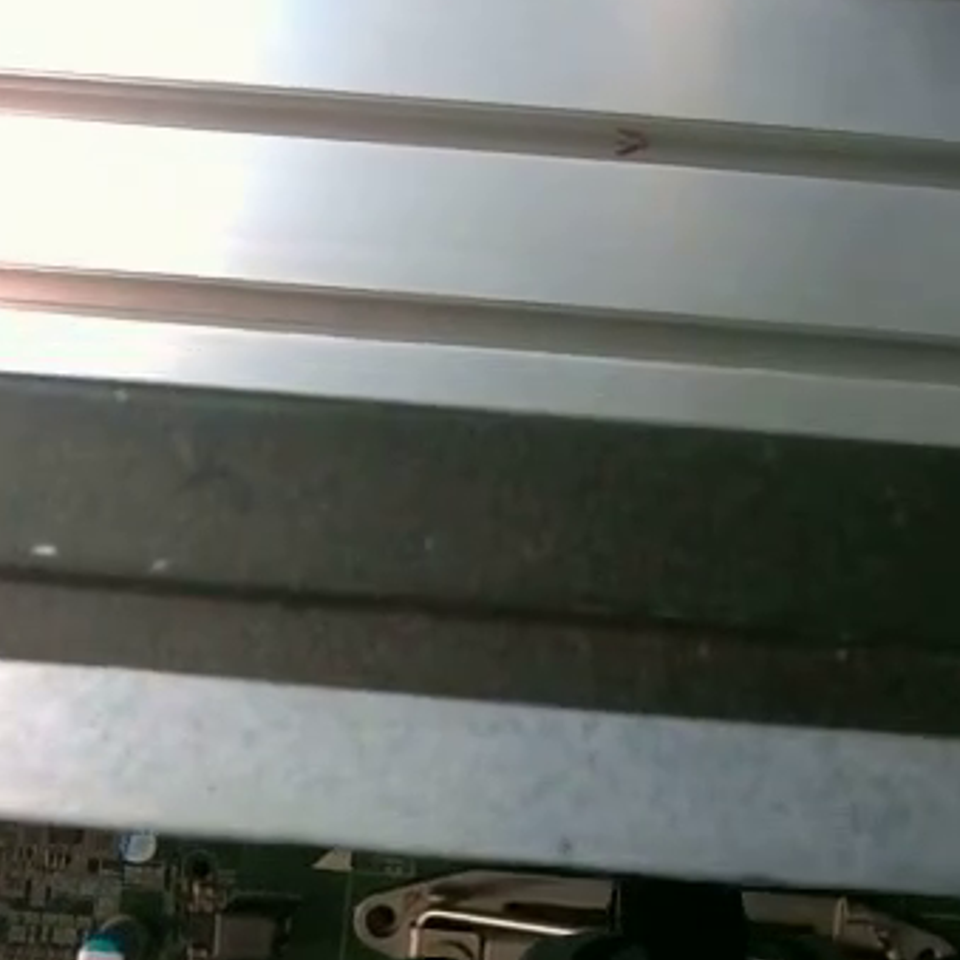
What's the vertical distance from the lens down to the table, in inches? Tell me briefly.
The lens's height over the table is 8.6 in.
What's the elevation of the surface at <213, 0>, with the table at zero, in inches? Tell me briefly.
The surface at <213, 0> is 0.0 in above the table.
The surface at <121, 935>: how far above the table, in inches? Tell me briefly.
The surface at <121, 935> is 1.0 in above the table.
